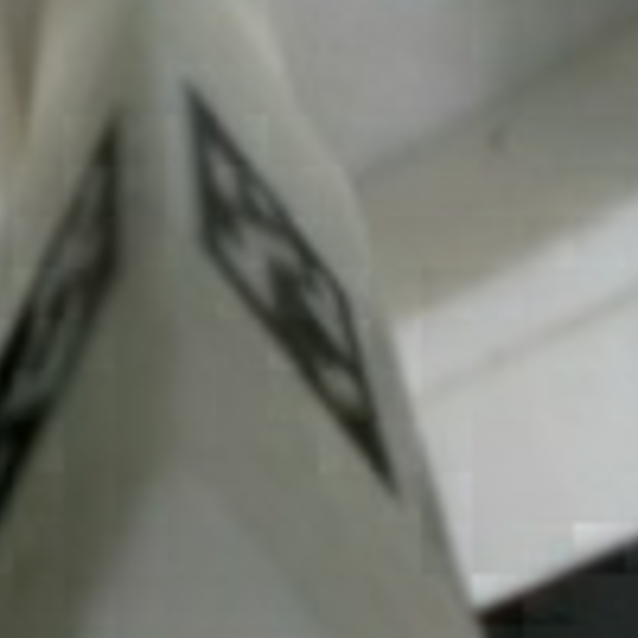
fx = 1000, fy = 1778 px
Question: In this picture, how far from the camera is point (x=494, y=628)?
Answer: ~0.182m.

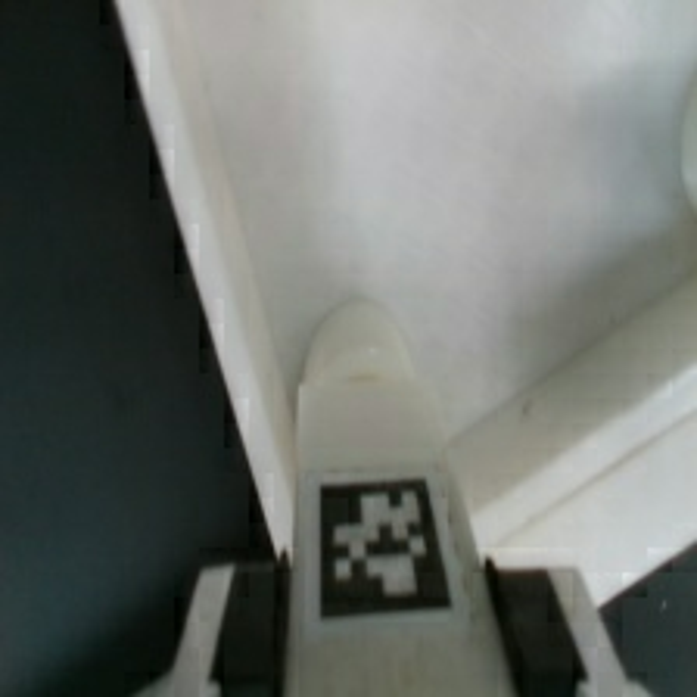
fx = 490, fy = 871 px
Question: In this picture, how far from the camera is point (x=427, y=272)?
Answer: ~0.141m.

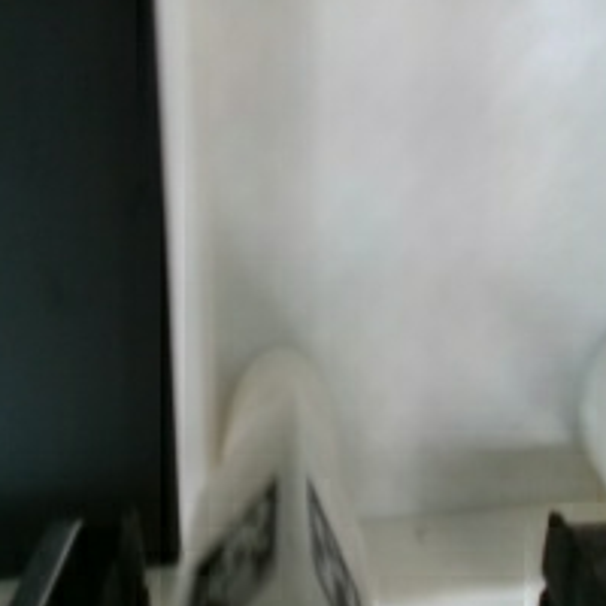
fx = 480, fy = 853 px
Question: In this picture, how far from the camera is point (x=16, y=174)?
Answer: ~0.136m.

